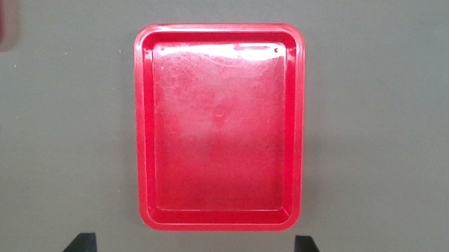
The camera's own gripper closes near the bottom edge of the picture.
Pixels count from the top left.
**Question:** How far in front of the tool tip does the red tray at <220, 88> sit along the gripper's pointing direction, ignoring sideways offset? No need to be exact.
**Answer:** about 40 cm

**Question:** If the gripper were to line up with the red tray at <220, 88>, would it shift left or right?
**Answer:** right

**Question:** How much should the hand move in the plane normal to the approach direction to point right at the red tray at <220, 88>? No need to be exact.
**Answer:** 1 cm to the right / 7 cm up

